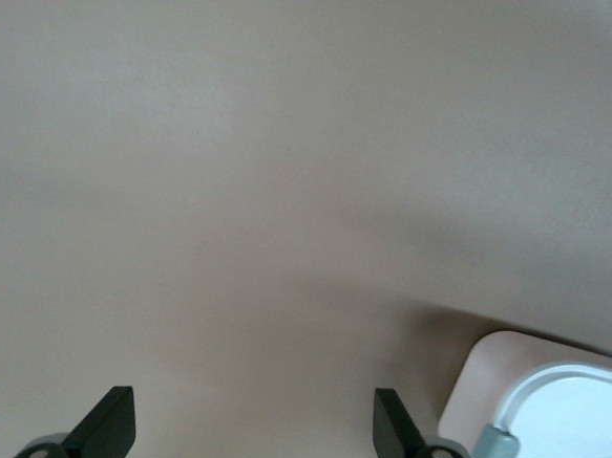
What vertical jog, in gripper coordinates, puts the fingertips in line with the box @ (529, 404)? Down by 0.103 metres.
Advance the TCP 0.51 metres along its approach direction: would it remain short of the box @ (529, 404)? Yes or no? No.
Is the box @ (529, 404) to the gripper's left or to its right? Right.
